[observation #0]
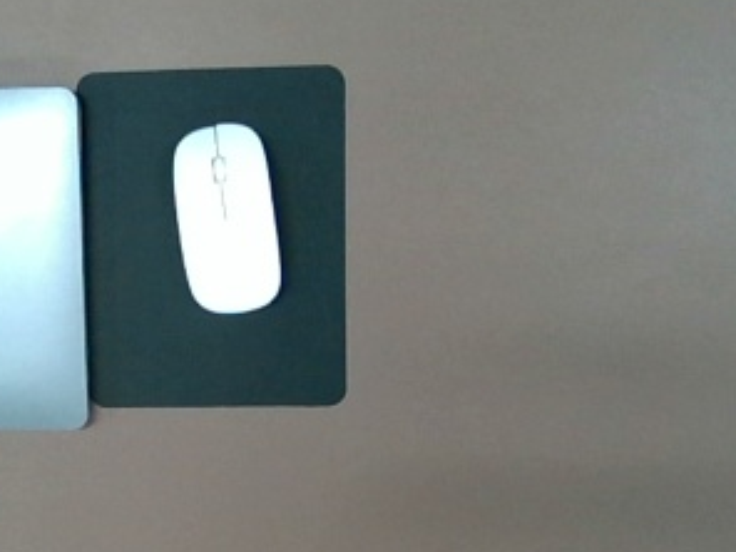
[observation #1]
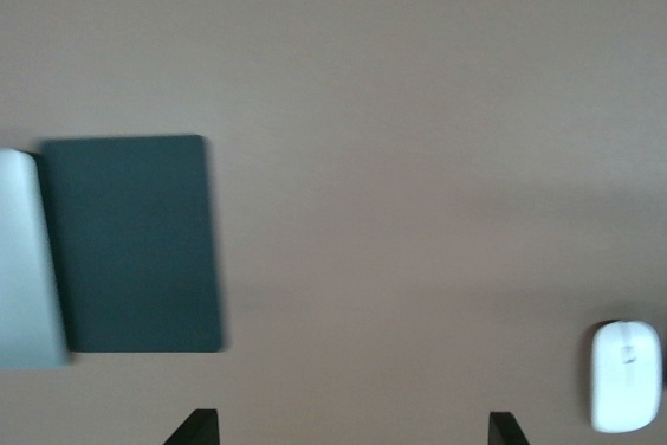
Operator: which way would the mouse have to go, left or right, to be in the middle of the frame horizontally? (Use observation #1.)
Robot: left
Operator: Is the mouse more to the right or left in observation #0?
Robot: left
